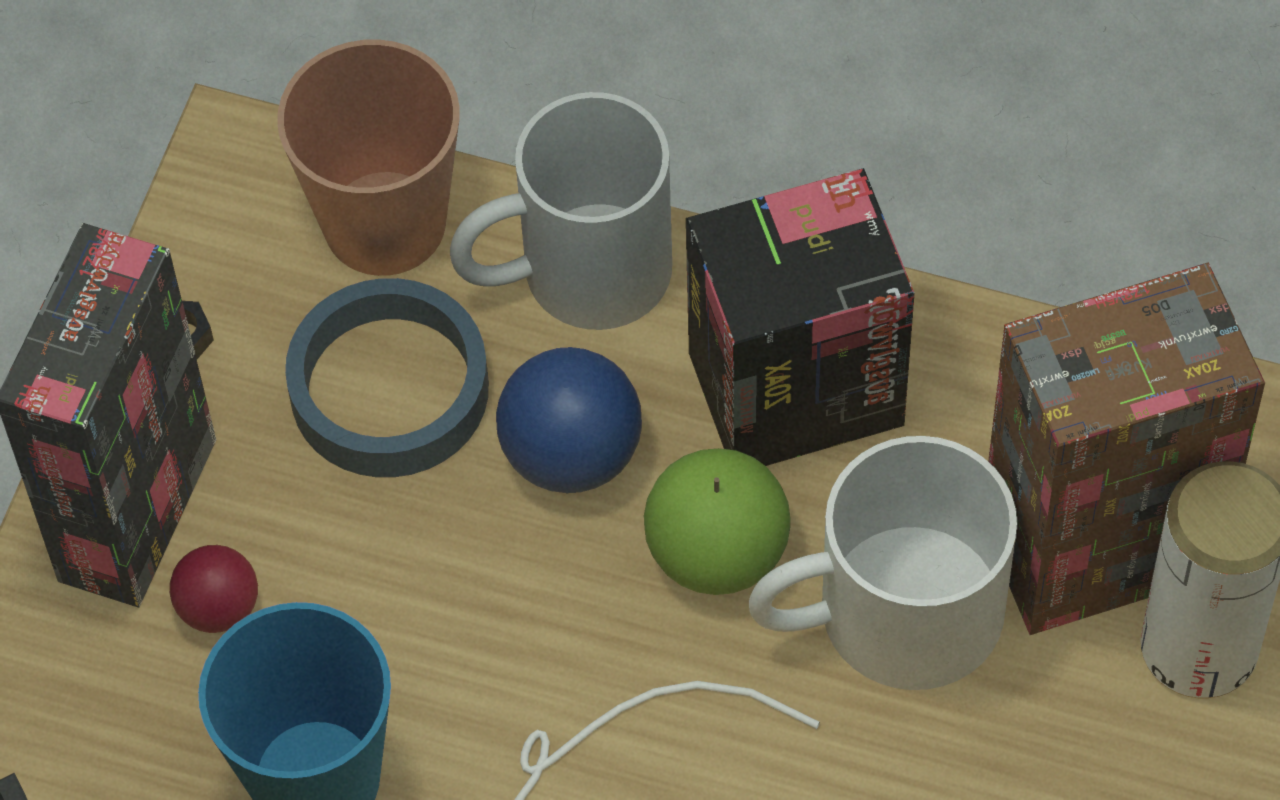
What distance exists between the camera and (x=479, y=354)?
5.991 ft

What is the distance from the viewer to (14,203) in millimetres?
2748

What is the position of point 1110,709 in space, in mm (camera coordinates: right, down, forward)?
(210, 138, 1759)

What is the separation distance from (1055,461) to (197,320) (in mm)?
443

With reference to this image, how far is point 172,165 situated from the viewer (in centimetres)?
190.8

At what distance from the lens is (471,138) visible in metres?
2.765

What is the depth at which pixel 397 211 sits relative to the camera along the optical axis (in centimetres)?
181.1

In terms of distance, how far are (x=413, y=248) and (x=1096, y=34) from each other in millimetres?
1050

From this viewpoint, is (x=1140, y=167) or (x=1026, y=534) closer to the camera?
(x=1026, y=534)

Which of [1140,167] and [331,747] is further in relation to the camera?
[1140,167]

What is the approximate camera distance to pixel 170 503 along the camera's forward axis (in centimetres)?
179.3

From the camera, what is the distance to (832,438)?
1.818 meters

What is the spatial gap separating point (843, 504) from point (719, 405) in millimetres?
92

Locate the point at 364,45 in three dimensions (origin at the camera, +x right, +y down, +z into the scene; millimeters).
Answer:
(-128, -164, 1825)

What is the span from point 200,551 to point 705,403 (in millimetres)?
248

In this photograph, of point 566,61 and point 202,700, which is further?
point 566,61

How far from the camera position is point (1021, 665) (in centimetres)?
177.0

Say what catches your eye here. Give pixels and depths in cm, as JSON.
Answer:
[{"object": "box", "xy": [1113, 434], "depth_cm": 162.5}]
